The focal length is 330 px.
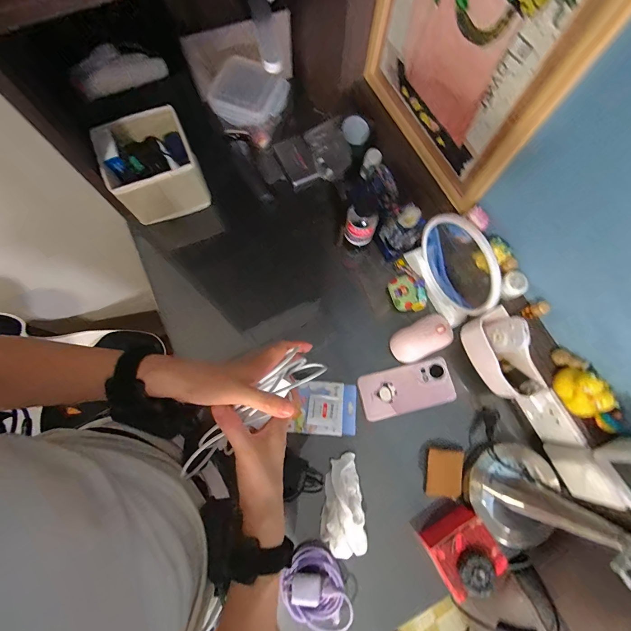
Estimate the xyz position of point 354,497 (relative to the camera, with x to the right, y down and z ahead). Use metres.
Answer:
(0.064, 0.293, 0.526)

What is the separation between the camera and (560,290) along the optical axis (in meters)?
0.452

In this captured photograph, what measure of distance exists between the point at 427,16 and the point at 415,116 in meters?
0.132

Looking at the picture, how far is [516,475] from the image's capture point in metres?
0.533

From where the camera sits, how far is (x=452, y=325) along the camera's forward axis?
23.74 inches

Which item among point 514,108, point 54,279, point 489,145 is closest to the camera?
point 514,108

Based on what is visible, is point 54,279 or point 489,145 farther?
point 54,279

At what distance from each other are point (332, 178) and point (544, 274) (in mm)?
436

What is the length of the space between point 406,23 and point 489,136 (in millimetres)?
214

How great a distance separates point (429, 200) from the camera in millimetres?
603

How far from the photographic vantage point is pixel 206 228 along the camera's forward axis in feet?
2.529

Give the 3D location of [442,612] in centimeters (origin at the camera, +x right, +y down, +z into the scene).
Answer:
(27.5, 64.5, 70.7)

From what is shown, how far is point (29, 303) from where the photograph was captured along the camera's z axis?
774mm

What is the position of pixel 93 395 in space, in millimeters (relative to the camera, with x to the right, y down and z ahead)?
(-225, 81, 331)

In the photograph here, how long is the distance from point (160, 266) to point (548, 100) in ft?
2.601

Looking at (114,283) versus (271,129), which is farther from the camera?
(114,283)

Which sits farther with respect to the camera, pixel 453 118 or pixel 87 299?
pixel 87 299

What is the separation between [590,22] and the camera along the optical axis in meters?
0.281

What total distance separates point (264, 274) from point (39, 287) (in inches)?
20.95

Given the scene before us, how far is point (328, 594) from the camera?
1.601 feet

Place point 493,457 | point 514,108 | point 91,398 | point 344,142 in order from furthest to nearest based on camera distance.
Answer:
point 344,142
point 493,457
point 514,108
point 91,398

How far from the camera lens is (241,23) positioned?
0.635 metres

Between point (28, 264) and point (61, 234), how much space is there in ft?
0.388
